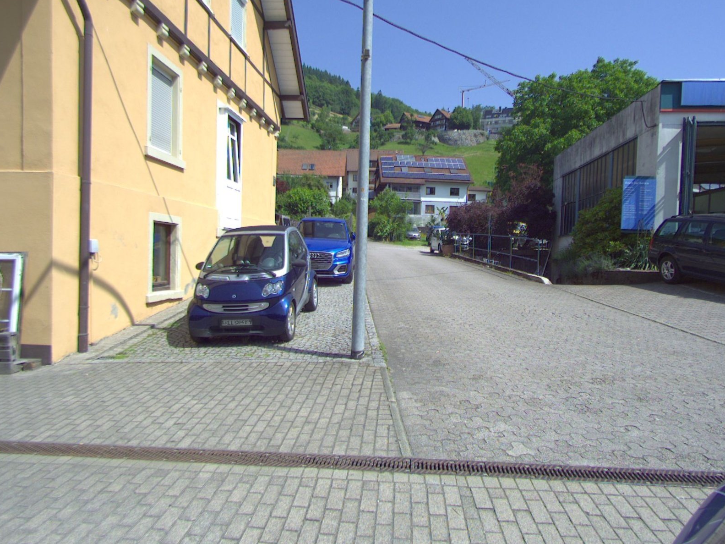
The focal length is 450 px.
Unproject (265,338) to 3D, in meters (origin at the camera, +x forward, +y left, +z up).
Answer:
(6.58, 1.41, -0.92)

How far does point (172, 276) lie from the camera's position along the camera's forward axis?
8732 millimetres

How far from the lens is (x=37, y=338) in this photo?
5.73m

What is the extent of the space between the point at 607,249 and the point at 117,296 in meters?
13.2

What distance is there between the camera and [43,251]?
224 inches

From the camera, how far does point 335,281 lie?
11.4m

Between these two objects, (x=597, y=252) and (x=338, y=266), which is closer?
(x=338, y=266)

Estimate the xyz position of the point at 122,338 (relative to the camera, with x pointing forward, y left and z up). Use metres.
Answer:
(6.78, 3.57, -0.95)

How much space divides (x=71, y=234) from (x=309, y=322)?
352 centimetres

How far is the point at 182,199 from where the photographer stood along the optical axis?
8.90m

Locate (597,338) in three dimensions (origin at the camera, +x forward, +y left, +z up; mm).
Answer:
(6139, -3173, -860)

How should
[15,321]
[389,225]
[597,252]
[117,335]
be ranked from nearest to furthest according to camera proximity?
[15,321] → [117,335] → [597,252] → [389,225]

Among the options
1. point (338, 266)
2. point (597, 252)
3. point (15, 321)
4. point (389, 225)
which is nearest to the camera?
point (15, 321)

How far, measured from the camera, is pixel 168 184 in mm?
8386

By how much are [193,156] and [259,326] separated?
15.6ft

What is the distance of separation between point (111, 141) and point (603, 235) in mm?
13215

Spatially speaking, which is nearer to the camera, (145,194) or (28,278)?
(28,278)

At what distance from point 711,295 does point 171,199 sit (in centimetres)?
1043

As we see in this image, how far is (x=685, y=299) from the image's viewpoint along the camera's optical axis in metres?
8.52

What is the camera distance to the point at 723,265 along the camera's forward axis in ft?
29.0

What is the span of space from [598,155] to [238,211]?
13974 millimetres

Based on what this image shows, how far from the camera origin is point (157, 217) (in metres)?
7.96

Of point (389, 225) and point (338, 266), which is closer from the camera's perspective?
point (338, 266)
